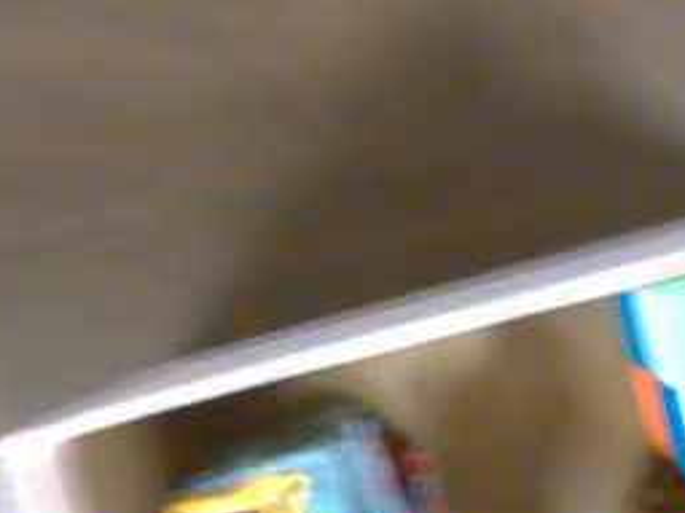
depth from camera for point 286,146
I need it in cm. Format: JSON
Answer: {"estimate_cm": 27.0}
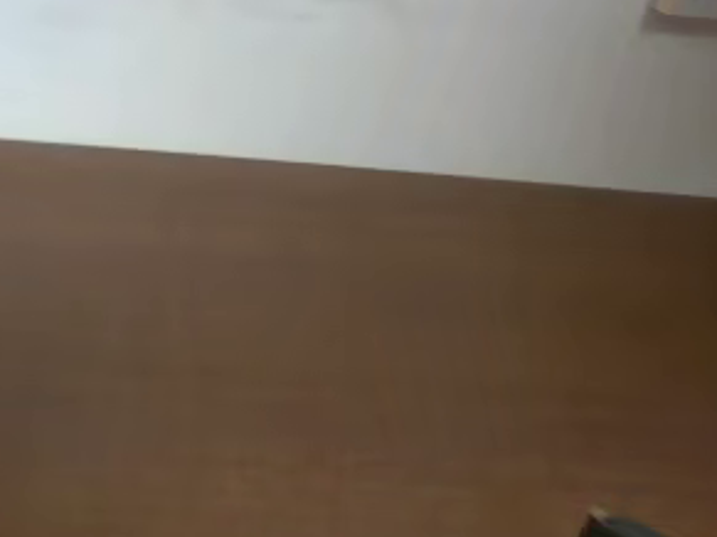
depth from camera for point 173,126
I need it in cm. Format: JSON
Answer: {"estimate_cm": 59.7}
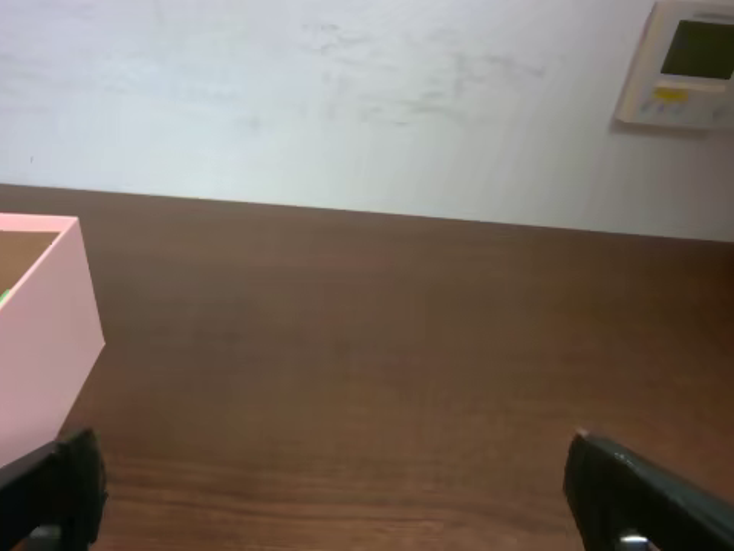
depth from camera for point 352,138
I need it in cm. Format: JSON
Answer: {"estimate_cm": 57.8}
